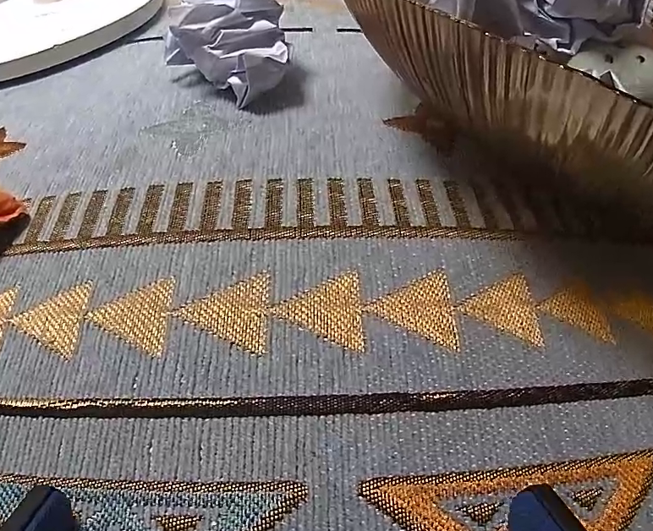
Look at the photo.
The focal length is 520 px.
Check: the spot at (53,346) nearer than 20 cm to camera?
Yep
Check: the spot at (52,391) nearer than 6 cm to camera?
Nope
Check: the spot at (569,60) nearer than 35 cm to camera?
Yep
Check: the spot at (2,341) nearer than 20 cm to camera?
Yep
